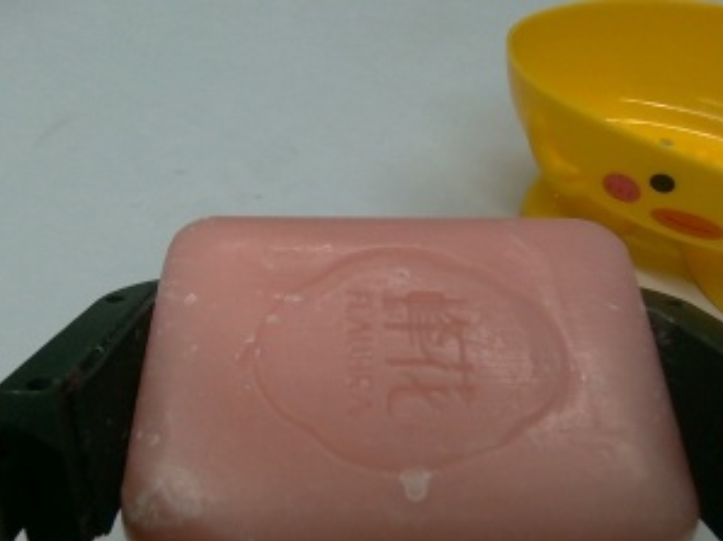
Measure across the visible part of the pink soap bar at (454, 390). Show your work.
Real size: about 7.2 cm
Edge pixels: (141, 390), (663, 390)
Size in pixels = 663 - 141 = 522 px
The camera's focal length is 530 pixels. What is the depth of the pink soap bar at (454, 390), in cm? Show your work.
Distance from the camera = focal length * real size / size in pixels = 530 * 7.2 / 522 = 7.3 cm
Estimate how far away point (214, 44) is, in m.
0.26
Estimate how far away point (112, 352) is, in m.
0.07
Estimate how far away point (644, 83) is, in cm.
17.0
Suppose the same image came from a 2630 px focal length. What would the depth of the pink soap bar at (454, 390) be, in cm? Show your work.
Distance from the camera = focal length * real size / size in pixels = 2630 * 7.2 / 522 = 36.3 cm
